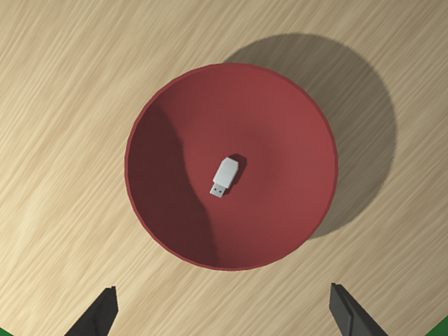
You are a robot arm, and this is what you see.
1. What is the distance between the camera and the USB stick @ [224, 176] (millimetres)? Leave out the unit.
288
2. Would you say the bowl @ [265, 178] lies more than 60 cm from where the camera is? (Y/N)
N
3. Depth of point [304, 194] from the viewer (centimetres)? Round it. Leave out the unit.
28
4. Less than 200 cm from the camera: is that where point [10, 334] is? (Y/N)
Y
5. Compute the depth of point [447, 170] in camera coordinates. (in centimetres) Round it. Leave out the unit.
30
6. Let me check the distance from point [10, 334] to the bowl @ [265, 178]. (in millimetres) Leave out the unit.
1446
